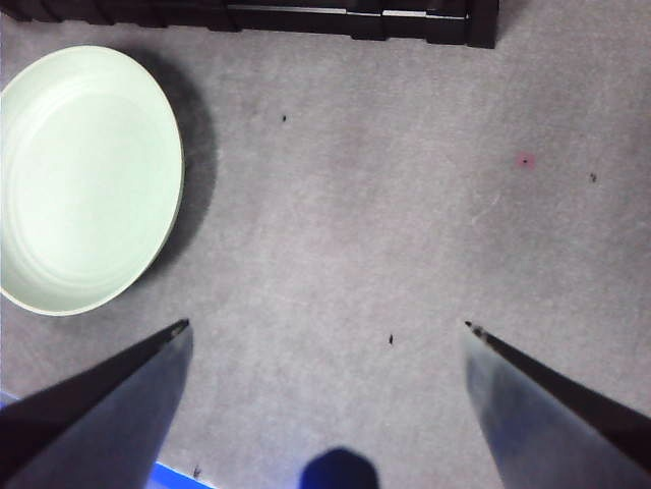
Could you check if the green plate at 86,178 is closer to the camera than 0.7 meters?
yep
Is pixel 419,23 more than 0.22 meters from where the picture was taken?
yep
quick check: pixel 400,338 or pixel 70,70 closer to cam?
pixel 400,338
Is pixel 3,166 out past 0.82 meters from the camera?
nope
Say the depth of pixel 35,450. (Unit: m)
0.068
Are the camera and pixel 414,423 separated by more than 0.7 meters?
nope
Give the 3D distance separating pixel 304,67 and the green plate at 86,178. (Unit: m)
0.194
